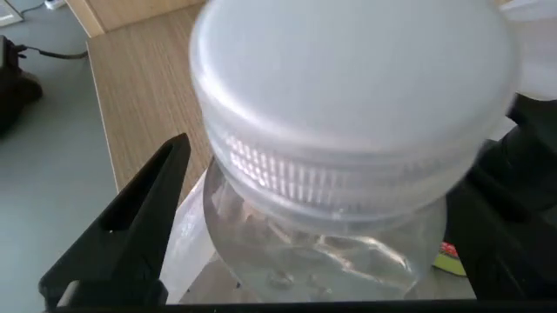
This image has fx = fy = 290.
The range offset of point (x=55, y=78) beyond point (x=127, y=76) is 38.7 inches.
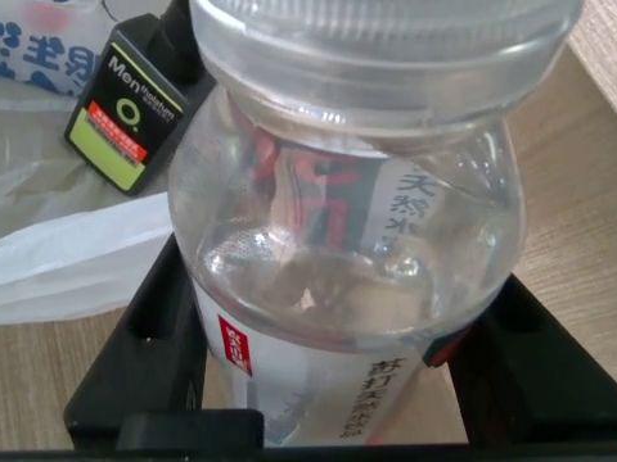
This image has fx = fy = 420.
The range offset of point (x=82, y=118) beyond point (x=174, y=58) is 1.4 inches.
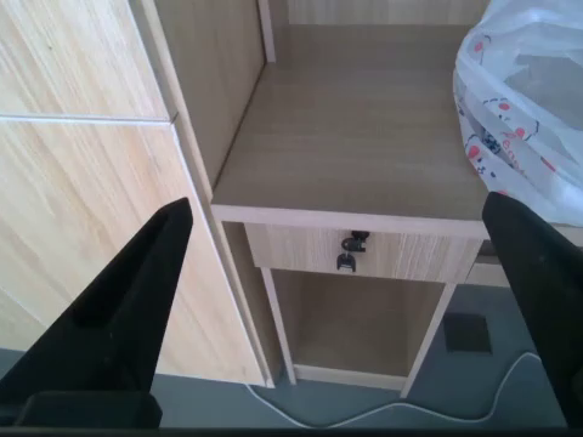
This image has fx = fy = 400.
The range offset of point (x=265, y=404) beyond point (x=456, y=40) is 12.0 inches.
